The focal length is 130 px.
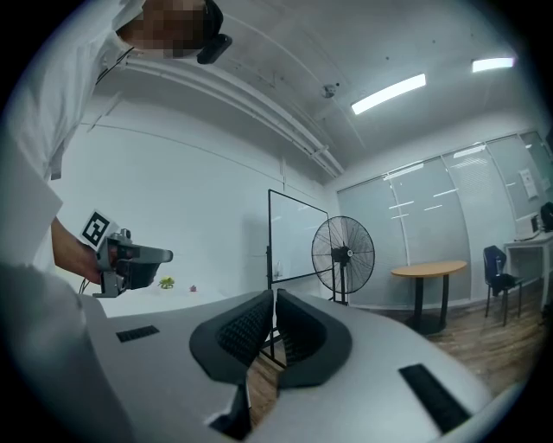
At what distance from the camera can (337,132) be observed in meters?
2.479

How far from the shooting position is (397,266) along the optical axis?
166.4 cm

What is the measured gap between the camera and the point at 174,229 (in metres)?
0.912

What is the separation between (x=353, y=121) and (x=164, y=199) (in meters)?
3.568

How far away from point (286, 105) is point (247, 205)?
187.3 cm

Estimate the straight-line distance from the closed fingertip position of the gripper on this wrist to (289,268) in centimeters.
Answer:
123.0

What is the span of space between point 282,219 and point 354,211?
1.808 m

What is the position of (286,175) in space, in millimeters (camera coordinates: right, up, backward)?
(117, 808, -2085)

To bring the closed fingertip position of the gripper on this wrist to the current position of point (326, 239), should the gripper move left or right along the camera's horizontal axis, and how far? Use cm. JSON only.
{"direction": "right", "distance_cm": 50.9}

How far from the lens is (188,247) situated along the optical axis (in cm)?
96.3

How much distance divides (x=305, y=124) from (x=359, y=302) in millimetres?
3497

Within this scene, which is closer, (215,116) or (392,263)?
(215,116)

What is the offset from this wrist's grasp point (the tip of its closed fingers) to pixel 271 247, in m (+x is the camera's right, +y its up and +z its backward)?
(-0.062, -0.154, -1.070)

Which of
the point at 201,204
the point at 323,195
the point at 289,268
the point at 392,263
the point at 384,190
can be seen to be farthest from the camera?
the point at 323,195

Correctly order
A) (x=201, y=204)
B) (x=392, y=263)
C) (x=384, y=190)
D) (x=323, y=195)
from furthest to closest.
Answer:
(x=323, y=195) → (x=384, y=190) → (x=392, y=263) → (x=201, y=204)

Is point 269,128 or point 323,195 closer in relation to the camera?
point 269,128

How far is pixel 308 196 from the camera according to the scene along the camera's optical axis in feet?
7.872

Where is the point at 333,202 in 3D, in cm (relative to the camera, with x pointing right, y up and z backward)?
(117.2, 48.4, -272.4)

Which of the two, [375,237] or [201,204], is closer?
[201,204]

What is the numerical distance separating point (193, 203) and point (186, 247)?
389 millimetres

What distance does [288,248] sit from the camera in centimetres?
131.5

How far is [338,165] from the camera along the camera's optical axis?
2.394m

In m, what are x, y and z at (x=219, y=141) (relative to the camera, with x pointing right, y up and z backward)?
(-0.721, 1.005, -1.359)

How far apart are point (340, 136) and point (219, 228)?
10.662 feet

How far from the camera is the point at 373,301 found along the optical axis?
1.827 metres

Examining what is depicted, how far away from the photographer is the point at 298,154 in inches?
100.36

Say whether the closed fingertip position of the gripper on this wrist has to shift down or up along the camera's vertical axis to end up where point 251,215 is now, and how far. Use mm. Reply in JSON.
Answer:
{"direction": "up", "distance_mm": 147}
